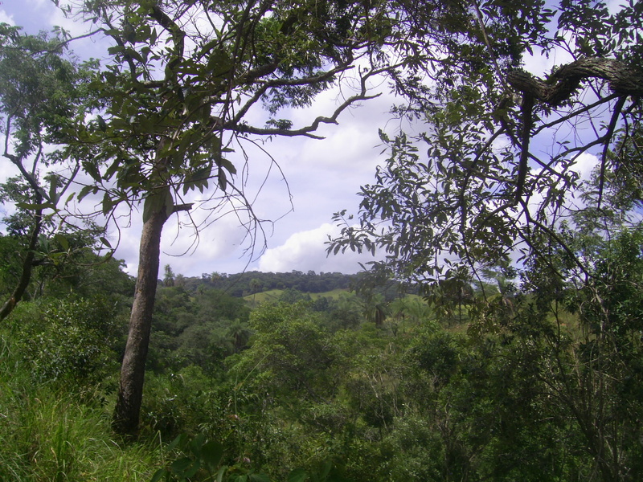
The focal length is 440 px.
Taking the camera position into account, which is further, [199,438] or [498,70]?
[498,70]

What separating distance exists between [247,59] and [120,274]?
47.3ft

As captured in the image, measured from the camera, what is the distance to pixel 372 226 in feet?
9.66

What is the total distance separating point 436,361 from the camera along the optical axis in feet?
38.5

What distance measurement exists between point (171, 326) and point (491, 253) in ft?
85.7

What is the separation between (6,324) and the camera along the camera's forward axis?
5637mm

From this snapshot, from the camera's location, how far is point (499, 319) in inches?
129

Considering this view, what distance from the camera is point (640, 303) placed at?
185 inches

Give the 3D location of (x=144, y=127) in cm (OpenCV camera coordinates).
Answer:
(-60, -38, 148)

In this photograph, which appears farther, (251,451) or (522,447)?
(522,447)

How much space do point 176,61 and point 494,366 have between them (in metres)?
5.98

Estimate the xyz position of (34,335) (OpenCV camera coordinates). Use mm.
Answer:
(-3015, 991, 4621)

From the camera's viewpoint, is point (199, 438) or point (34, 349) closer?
point (199, 438)

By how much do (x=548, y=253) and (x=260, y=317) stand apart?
14.5 m

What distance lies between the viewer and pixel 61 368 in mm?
4145

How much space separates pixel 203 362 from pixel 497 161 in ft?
68.8

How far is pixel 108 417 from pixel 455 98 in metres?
3.70

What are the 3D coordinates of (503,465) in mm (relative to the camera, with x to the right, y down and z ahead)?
(3523, 4347, 8523)

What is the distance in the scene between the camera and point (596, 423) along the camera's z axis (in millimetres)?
5027

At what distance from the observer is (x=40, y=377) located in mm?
3480

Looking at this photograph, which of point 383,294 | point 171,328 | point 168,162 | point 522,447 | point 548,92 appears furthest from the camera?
point 171,328

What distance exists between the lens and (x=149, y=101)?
200 cm

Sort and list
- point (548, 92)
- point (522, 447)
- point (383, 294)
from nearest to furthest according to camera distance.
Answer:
point (548, 92), point (383, 294), point (522, 447)
